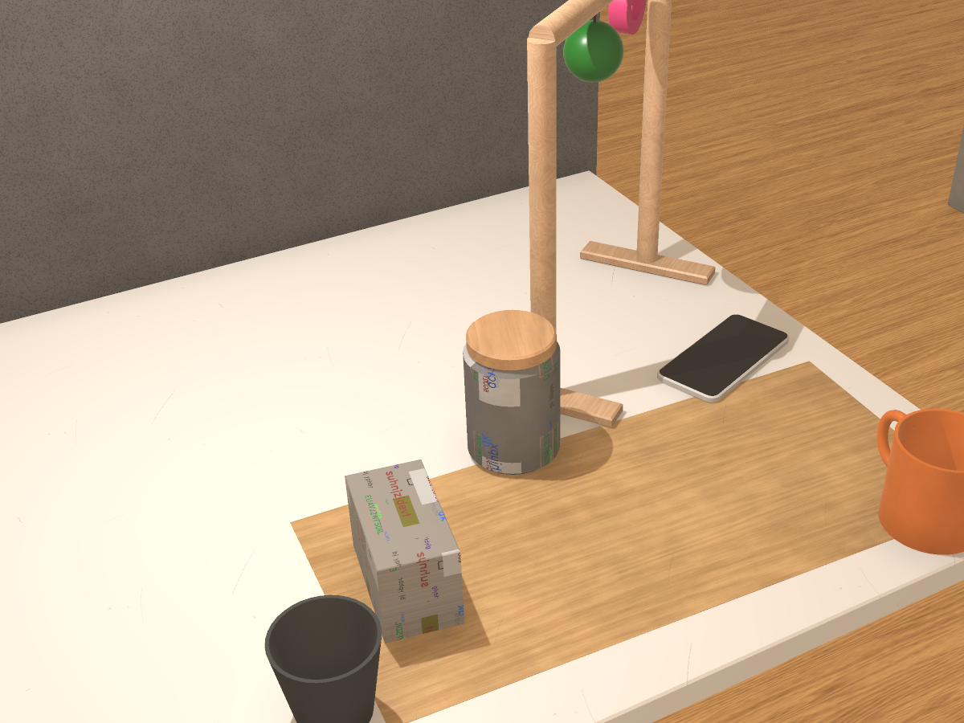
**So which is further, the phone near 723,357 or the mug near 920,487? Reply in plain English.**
The phone is deeper.

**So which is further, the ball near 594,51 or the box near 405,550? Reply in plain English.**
The ball is deeper.

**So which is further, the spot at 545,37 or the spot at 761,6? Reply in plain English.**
The spot at 761,6 is deeper.

